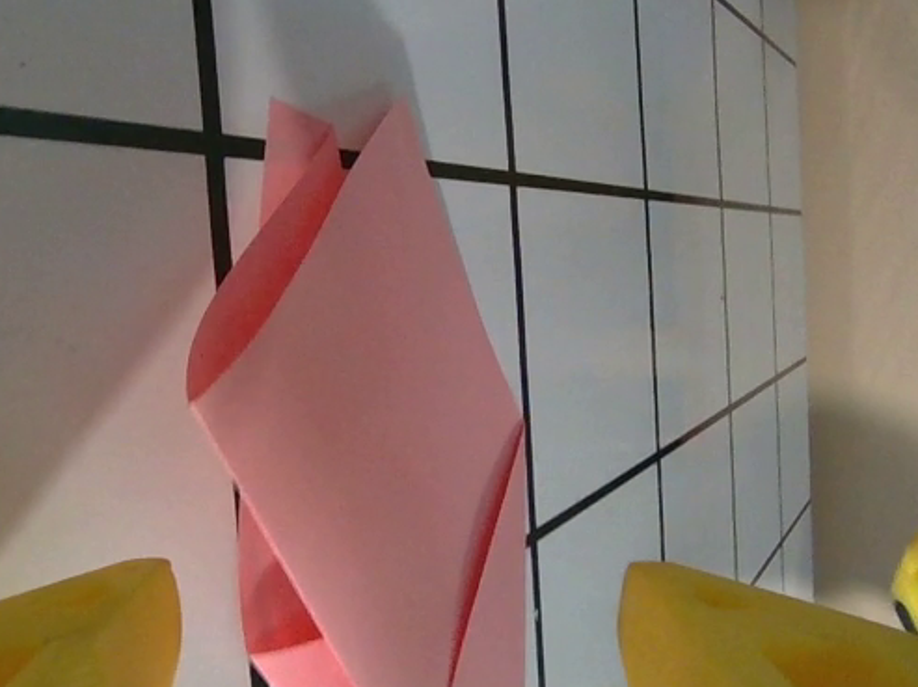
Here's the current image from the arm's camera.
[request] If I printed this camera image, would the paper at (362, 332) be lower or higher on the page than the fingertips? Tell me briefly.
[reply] The paper at (362, 332) is higher in the camera image.
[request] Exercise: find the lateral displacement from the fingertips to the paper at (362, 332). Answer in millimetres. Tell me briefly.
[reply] Maybe 7 mm left.
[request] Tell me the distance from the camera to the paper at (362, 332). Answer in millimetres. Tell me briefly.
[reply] 149 mm.
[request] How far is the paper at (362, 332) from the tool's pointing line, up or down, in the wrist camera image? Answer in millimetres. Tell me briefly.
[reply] Approximately 5 mm up.
